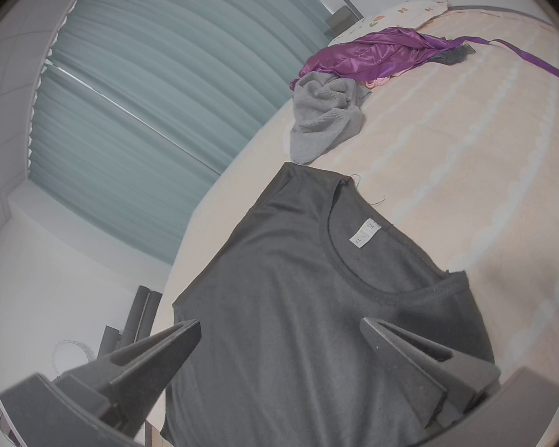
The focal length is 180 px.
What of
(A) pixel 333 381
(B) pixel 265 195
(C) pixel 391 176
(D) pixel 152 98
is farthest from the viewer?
(D) pixel 152 98

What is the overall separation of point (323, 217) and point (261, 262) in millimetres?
122

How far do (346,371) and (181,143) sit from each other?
177.6cm

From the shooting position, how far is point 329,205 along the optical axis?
0.227m

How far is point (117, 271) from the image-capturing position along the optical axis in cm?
168.8

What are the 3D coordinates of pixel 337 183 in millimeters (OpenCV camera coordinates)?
(78, -54, 228)

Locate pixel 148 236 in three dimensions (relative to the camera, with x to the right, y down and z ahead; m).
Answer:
(-1.706, 0.144, 1.950)

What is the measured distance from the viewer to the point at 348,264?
0.559 feet

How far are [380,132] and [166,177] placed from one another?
1850mm

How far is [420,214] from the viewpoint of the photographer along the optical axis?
140 mm

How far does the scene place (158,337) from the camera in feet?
0.194

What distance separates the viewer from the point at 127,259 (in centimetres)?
186.6

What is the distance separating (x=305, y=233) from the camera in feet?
0.784

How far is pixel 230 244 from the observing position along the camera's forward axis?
1.308ft

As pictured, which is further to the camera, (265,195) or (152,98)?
(152,98)

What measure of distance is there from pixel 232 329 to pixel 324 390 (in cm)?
17.5

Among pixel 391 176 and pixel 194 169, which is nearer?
pixel 391 176

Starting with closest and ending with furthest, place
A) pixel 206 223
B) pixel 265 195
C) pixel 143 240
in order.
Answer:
pixel 265 195
pixel 206 223
pixel 143 240

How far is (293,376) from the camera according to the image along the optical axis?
13.7 centimetres

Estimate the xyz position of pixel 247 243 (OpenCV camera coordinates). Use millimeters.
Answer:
(-65, 39, 348)

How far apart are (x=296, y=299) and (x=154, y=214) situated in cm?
216.3

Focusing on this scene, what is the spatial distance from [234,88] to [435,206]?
1.566 m

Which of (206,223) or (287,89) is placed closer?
(206,223)
